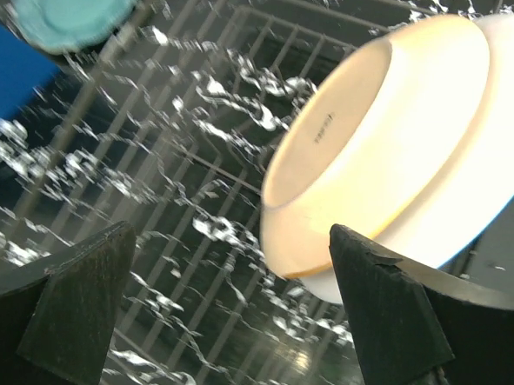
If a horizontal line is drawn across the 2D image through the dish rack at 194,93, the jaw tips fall below it.
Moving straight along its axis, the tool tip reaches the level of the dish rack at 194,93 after 0.257 m.
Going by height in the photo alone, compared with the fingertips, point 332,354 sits lower.
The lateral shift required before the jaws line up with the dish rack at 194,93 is 0.049 m left.
